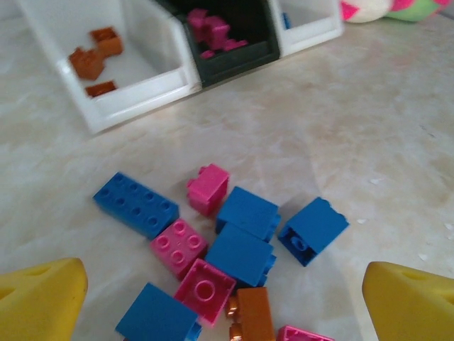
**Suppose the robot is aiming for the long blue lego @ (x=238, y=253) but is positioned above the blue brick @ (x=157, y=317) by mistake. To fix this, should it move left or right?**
right

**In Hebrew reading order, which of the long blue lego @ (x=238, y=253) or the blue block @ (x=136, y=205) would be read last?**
the blue block

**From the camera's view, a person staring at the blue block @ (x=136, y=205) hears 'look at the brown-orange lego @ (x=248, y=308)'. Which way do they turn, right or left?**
right

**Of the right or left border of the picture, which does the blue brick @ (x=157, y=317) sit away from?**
right

